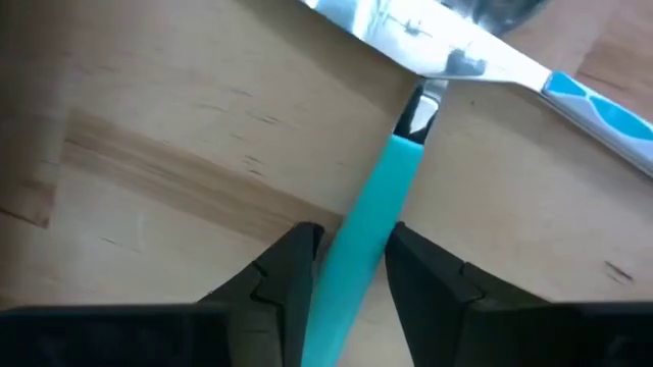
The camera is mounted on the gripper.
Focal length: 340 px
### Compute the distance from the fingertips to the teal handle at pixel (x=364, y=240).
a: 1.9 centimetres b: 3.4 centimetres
a

